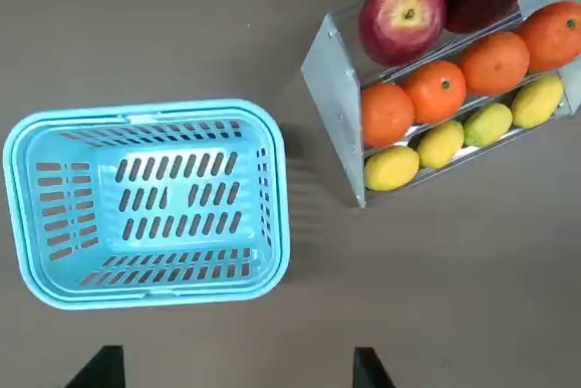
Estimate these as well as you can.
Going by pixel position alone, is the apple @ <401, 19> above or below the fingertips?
above
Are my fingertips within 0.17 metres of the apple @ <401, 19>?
nope
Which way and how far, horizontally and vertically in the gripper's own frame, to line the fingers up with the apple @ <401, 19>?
right by 0.132 metres / up by 0.212 metres
